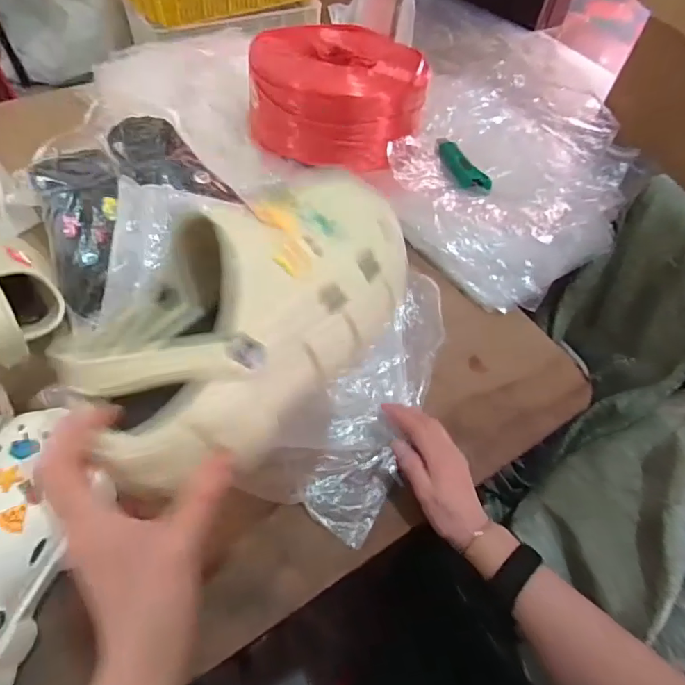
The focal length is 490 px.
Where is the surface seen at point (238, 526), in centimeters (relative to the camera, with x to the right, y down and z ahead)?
(-10.1, 18.0, 48.2)

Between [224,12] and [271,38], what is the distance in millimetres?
1019

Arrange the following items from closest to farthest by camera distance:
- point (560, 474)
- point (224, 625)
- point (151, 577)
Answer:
point (151, 577), point (224, 625), point (560, 474)

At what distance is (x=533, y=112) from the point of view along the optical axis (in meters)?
0.79

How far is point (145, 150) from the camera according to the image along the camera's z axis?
614mm

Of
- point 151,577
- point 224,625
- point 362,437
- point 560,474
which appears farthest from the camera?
point 560,474

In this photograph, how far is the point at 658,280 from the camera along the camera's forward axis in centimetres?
74.4

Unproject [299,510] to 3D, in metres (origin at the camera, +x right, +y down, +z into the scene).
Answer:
(-0.044, 0.169, 0.498)

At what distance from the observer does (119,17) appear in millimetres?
1679

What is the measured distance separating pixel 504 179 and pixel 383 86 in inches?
9.03

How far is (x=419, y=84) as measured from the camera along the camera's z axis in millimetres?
732

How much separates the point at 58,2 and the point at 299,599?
2.09 meters

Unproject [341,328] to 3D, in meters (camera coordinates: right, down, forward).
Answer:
(-0.001, -0.009, 0.325)

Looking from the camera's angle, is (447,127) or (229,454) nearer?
(229,454)

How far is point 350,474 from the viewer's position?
20.16 inches

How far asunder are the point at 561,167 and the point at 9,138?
0.94 m

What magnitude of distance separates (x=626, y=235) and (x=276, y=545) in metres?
0.69

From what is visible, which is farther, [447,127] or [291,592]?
[447,127]

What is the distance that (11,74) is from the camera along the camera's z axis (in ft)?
6.03

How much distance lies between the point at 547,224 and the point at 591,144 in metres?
0.20

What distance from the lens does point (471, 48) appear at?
7.258ft

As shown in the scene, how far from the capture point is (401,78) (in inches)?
28.59

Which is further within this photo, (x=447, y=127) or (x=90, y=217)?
(x=447, y=127)
